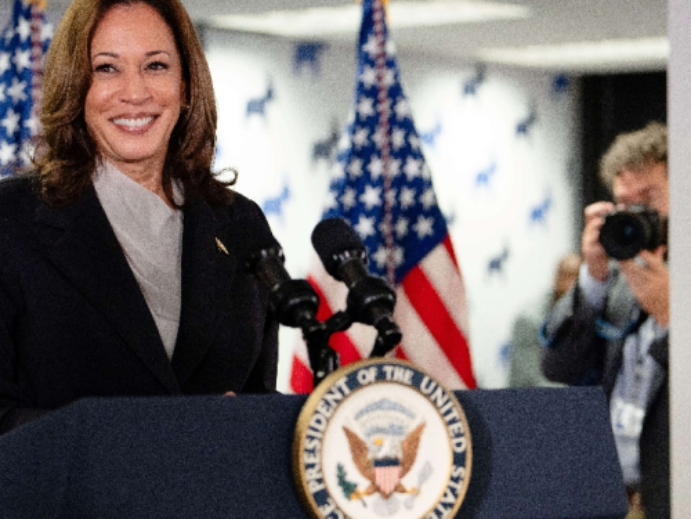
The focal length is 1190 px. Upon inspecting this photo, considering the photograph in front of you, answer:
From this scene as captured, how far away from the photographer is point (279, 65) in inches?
253

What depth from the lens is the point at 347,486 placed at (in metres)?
0.86

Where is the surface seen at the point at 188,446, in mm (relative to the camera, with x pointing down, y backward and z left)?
(133, -854, 112)

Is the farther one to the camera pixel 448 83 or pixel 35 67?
pixel 448 83

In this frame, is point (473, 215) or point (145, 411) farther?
point (473, 215)

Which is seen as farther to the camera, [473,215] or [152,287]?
[473,215]

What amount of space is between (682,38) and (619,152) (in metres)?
0.59

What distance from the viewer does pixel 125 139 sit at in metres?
1.36

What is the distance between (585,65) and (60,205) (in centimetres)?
713

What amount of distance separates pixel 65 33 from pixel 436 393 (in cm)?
69

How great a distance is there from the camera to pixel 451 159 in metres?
7.50

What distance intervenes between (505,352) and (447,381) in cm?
483

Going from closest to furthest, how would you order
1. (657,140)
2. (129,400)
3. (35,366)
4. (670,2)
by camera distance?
(129,400) < (35,366) < (670,2) < (657,140)

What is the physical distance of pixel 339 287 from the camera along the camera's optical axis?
2.94m

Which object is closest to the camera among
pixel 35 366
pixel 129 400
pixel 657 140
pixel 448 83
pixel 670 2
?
pixel 129 400

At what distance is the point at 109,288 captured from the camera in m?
1.25

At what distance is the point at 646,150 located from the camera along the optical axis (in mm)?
2819

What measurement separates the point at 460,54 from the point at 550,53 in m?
0.58

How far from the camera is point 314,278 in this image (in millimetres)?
2927

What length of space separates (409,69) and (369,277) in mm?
6448

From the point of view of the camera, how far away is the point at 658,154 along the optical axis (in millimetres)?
2826

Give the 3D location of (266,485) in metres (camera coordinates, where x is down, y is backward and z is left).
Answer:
(0.16, -0.87, 0.06)

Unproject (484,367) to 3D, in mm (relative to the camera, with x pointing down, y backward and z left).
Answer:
(697, -7659, -898)
